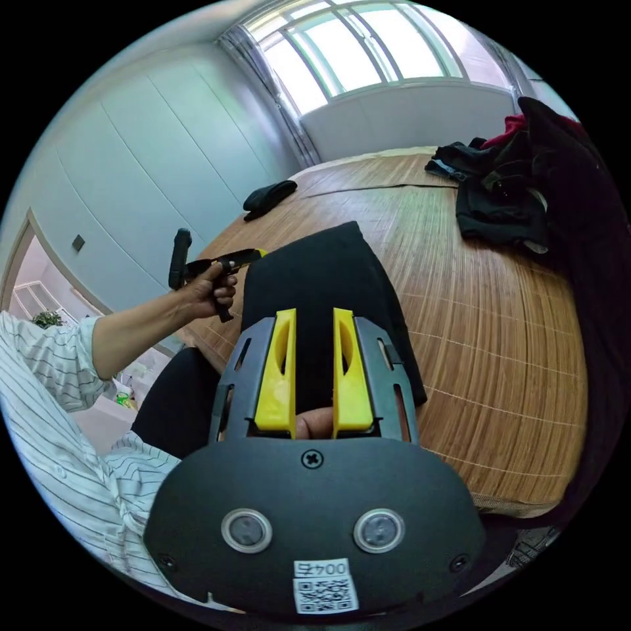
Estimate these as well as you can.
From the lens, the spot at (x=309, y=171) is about 137 centimeters away.
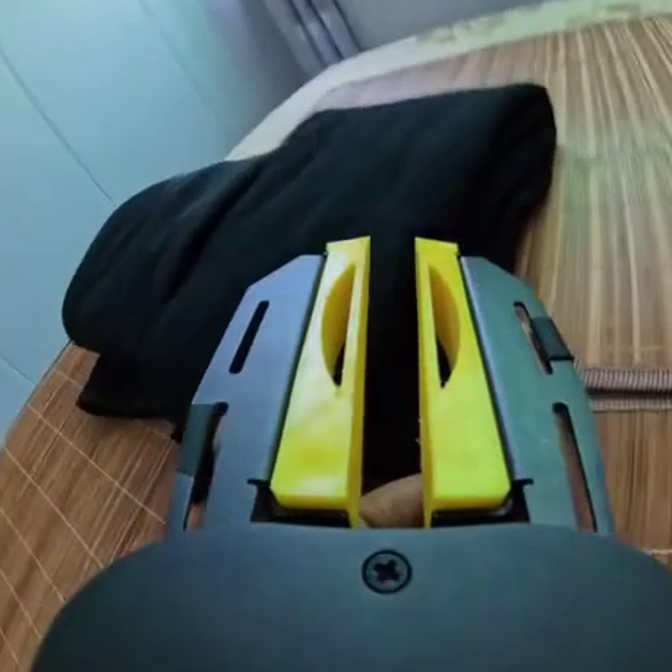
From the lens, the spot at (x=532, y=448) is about 7 centimeters away.
